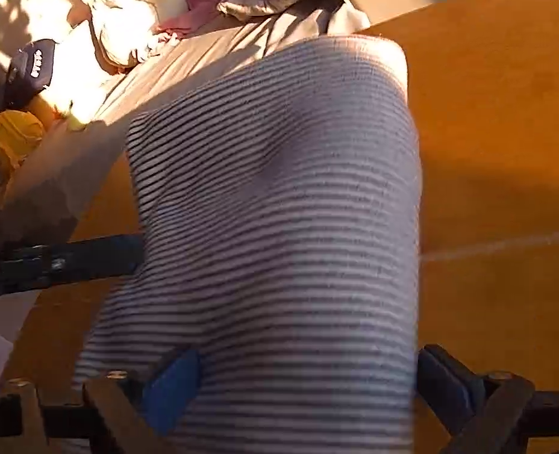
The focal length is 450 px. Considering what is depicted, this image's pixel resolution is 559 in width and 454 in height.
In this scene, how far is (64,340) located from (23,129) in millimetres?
1792

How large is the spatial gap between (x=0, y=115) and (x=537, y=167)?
211.1 centimetres

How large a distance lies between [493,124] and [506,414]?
18.3cm

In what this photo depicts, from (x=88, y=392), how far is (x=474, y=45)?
29.9cm

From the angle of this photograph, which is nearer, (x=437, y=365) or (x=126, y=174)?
(x=437, y=365)

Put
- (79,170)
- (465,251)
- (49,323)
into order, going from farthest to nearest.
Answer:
1. (79,170)
2. (49,323)
3. (465,251)

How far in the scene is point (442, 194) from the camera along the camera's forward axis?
0.206 metres

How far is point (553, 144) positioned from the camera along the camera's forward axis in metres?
0.182

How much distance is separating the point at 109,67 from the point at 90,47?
0.522 feet

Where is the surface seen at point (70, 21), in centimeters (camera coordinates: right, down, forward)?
(-102.4, -99.9, 185.5)

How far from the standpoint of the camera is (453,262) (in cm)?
17.9

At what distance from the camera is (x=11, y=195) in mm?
1615

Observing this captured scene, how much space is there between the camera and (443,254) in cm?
18.4

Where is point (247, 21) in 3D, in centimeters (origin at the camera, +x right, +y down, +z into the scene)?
(-7.4, -45.5, 92.2)

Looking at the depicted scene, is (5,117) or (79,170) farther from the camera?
(5,117)

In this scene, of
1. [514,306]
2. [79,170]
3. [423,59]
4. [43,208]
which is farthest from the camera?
[43,208]

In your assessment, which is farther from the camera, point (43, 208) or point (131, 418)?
point (43, 208)

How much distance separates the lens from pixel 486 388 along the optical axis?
0.088 meters

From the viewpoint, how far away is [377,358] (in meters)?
0.109

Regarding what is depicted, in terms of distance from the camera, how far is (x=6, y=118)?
1.720 meters

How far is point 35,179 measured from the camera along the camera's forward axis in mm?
1450

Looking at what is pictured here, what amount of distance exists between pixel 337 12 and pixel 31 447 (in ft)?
2.380

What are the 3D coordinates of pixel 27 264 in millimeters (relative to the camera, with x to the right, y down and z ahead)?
(-110, 15, 173)
